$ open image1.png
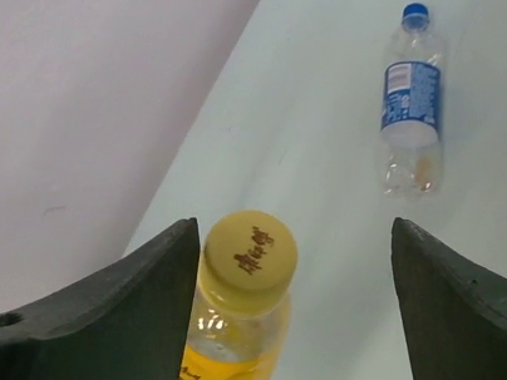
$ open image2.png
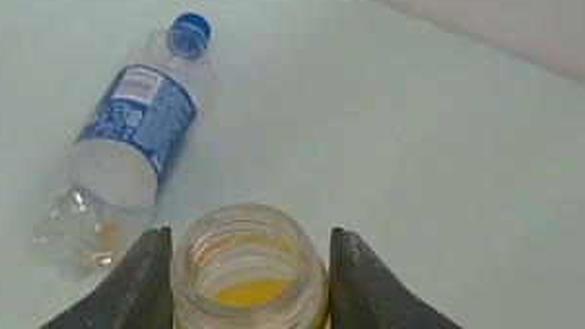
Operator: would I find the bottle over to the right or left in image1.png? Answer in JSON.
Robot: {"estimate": "right"}
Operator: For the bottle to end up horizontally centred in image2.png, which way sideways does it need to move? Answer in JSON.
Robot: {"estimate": "right"}
